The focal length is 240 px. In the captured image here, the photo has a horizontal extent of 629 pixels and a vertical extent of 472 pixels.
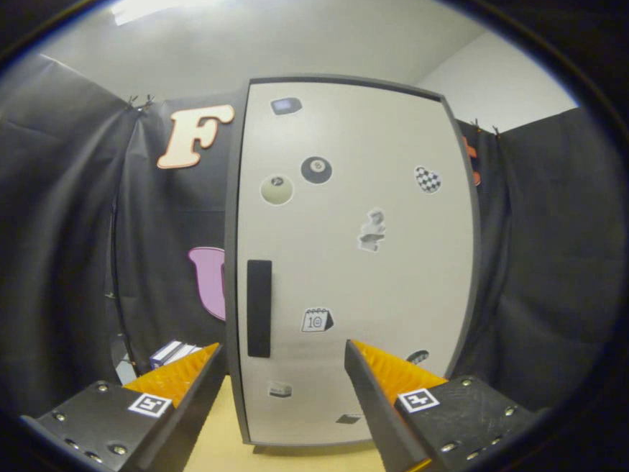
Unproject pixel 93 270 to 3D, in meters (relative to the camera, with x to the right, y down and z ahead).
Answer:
(-0.827, 0.131, 0.584)

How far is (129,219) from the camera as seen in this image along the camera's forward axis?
69.2cm

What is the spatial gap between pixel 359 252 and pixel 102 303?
3.208 ft

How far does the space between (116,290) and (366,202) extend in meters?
0.946

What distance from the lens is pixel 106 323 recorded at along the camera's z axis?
0.610 metres

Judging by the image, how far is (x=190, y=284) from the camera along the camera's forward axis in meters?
0.717

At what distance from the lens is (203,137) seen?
2.525 ft

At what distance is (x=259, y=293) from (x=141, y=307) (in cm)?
73.0

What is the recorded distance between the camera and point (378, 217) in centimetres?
30.5

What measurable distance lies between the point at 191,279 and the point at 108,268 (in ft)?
1.263

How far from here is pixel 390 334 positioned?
11.75 inches

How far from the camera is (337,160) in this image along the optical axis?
12.03 inches

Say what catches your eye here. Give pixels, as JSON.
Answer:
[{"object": "light wooden table", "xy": [231, 460]}, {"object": "small blue-white box", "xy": [171, 349]}]

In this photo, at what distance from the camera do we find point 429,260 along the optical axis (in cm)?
31.0

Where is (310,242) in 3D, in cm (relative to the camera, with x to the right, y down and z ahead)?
(-0.4, 0.9, 29.4)

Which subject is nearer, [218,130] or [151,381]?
[151,381]

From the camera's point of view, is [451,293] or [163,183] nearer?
[451,293]

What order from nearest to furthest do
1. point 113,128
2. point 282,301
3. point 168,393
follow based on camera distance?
point 168,393 → point 282,301 → point 113,128
